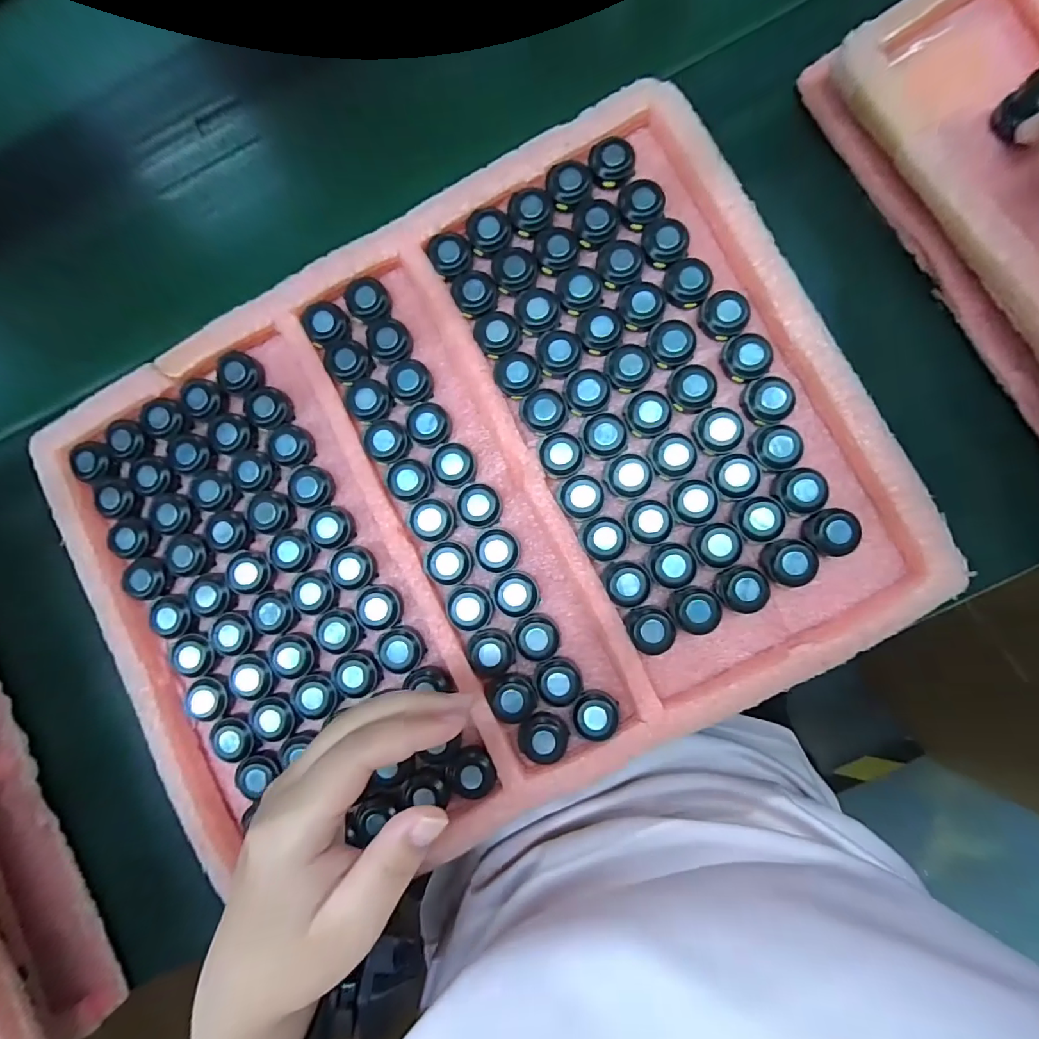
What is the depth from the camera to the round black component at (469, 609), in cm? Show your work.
Edges: (447, 609), (492, 609)
True span parallel to the image plane ≈ 2.9 cm
Span in the image = 492 - 447 = 45 px
Focal length ≈ 470 px
Distance = focal length · true span / span in the image = 470 · 2.9 / 45 = 30.3 cm
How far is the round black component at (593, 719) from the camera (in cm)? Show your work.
Edges: (597, 691), (598, 742)
True span parallel to the image plane ≈ 3.2 cm
Span in the image = √((598 - 597)² + (742 - 691)²) = 51 px
Distance = focal length · true span / span in the image = 470 · 3.2 / 51 = 29.5 cm
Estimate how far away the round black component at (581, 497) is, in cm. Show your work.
Edges: (558, 497), (604, 497)
True span parallel to the image plane ≈ 2.9 cm
Span in the image = 604 - 558 = 46 px
Distance = focal length · true span / span in the image = 470 · 2.9 / 46 = 29.6 cm
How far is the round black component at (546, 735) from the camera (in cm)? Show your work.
Edges: (543, 711), (543, 765)
True span parallel to the image plane ≈ 3.4 cm
Span in the image = 765 - 711 = 54 px
Distance = focal length · true span / span in the image = 470 · 3.4 / 54 = 29.6 cm
